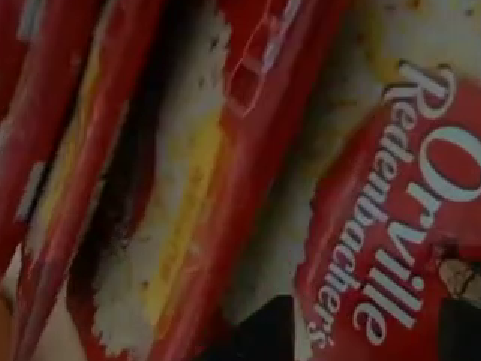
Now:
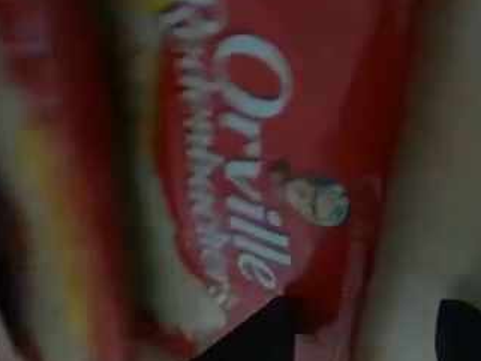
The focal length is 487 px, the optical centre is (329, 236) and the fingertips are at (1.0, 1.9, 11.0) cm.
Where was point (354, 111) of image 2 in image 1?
out of view
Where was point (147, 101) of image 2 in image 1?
[333, 144]
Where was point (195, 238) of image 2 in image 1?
[322, 274]
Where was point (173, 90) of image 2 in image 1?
[372, 147]
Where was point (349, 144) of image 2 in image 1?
out of view
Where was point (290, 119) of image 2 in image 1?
[472, 211]
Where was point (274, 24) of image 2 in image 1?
out of view
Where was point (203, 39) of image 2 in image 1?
[418, 118]
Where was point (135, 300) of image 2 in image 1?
[219, 305]
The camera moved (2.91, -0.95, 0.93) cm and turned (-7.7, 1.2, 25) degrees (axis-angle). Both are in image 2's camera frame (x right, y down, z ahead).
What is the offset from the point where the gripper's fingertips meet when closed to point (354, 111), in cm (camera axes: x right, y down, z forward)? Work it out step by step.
In image 1: out of view, so can't triangulate
Depth by eye ~ 9.2 cm
Right of the camera = (x - centre x) * depth / focal length = (354 - 329) * 9.2 / 487 = 0.5 cm
Down from the camera = (y - centre y) * depth / focal length = (111 - 236) * 9.2 / 487 = -2.4 cm
Offset = (right, down, depth) - fingertips = (0.5, -2.4, 9.2) - (1.0, 1.9, 11.0) = (-0.5, -4.3, -1.8) cm
Between the fingers? no
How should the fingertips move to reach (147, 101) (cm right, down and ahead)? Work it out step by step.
In image 1: (333, 144)
Lens distortion: small
Without the rotation = (333, 144) rotated by (7.7, -1.2, -25) degrees = (268, 86)
Disparity in x = 268 - 147 = 121 px
Pixels from centre = 268 - 329 = -61 px
Depth = (focal length * move right - pixels from centre * move ahead) / disparity = (487 * 2.91 - (-61) * 0.93) / 121 = (1417.17 - (-56.73)) / 121 = 1473.9 / 121 = 12.2 cm
Right of the camera = (x - centre x) * depth / focal length = (147 - 329) * 12.2 / 487 = -4.6 cm
Down from the camera = (y - centre y) * depth / focal length = (101 - 236) * 12.2 / 487 = -3.4 cm
Offset = (right, down, depth) - fingertips = (-4.6, -3.4, 12.2) - (1.0, 1.9, 11.0) = (-5.6, -5.3, 1.2) cm
Between the fingers? no
